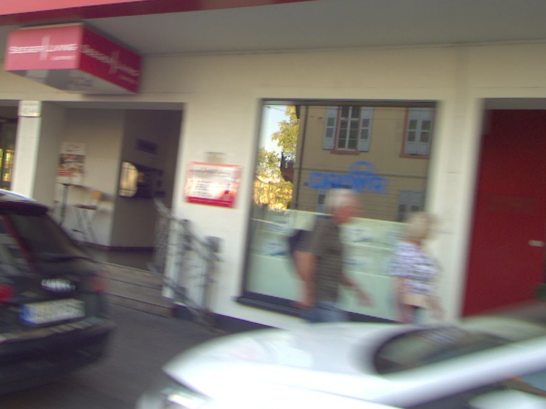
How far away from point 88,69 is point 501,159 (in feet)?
17.3

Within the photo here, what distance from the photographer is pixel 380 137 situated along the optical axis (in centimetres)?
1193

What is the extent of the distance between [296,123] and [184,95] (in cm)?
338

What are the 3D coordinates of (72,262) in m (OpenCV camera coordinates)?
(-1.40, 0.39, 3.66)

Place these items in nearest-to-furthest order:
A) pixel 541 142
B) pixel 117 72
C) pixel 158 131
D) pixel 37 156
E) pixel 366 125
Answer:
1. pixel 117 72
2. pixel 541 142
3. pixel 37 156
4. pixel 158 131
5. pixel 366 125

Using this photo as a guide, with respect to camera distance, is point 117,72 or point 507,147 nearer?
point 117,72

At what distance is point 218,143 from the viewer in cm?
687

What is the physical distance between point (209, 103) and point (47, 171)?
10.3 ft

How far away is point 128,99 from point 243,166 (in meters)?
1.99

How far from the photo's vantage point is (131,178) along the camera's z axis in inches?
386

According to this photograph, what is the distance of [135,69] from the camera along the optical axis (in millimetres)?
7082

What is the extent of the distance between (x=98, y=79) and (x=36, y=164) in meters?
2.36

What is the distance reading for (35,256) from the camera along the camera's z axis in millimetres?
3355

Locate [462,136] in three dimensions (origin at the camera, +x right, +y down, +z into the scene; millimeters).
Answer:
(1853, -656, 5897)

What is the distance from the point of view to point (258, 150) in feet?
22.0

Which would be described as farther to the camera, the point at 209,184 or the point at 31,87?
the point at 31,87

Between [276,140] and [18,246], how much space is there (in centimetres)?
613

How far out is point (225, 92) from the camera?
22.4ft

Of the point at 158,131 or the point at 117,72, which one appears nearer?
the point at 117,72

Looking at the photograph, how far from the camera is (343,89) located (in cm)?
634

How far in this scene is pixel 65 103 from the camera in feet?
26.1

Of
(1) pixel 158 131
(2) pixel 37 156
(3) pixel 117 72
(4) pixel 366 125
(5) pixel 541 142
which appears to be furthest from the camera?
(4) pixel 366 125

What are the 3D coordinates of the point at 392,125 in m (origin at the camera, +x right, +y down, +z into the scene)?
(2.30, -1.50, 11.35)
